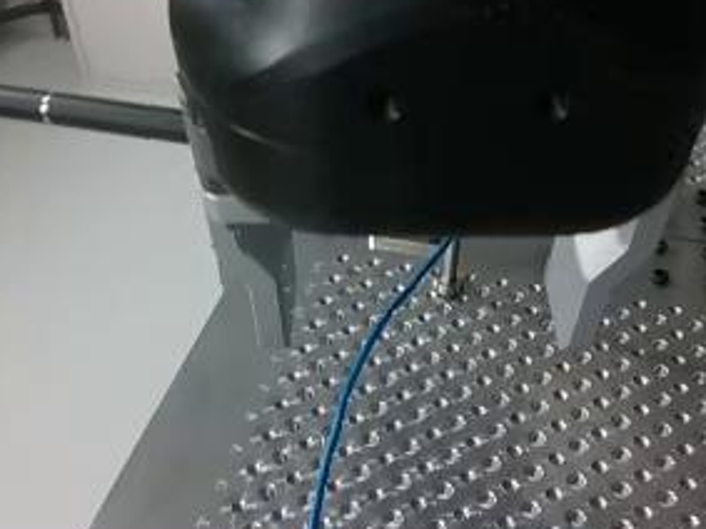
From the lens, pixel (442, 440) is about 1.2 feet away.
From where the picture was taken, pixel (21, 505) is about 3.9 feet away.
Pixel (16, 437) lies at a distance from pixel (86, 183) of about 2.3 feet.
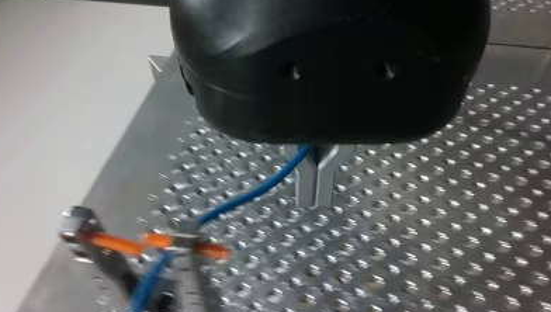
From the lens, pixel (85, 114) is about 1.3 feet away.
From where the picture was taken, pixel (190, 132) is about 1.2 feet away.
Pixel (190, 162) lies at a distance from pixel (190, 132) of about 0.1 feet.
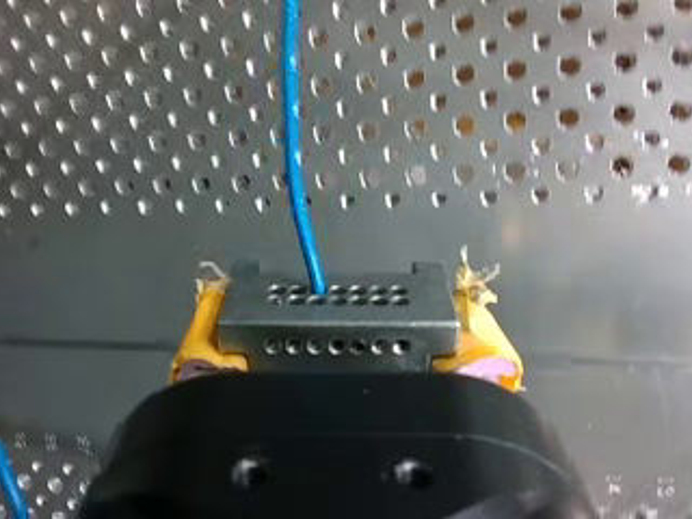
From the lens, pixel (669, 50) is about 0.8 feet away.
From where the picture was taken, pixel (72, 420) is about 1.1 feet away.
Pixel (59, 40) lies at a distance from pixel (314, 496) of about 1.0 feet.
